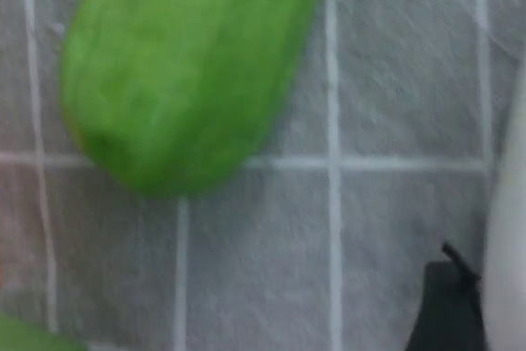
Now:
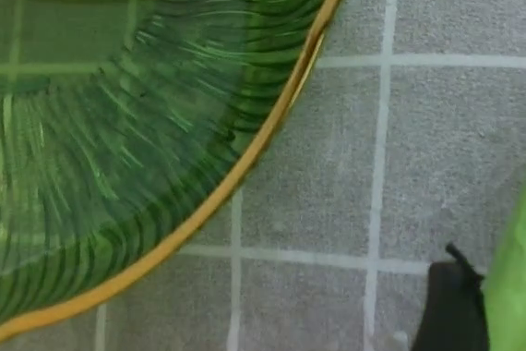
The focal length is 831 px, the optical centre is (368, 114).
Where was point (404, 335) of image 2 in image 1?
[61, 26]
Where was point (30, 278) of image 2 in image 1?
out of view
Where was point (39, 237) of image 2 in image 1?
out of view
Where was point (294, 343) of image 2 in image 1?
out of view
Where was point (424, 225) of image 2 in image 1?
out of view
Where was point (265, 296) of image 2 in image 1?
out of view
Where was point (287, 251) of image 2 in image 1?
out of view
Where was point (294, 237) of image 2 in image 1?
out of view
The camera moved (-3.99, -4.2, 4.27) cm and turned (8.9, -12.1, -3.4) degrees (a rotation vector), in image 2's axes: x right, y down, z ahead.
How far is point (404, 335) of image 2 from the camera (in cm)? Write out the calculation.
Same point in image 1: (61, 26)
Lens distortion: small
With the camera's turn undone = (61, 26) rotated by (-8.9, 12.1, 3.4) degrees = (252, 145)
Shift in y = 145 - 335 = -190 px
Pixels from centre = 145 - 114 = 31 px
Depth = (focal length * move down - pixels from centre * move ahead) / shift = (831 * (-4.2) - 31 * 4.27) / (-190) = (-3490.2 - 132.37) / (-190) = -3622.57 / (-190) = 19.1 cm
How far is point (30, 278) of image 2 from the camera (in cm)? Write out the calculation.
Same point in image 1: out of view, so can't triangulate
Estimated depth ~ 21.2 cm
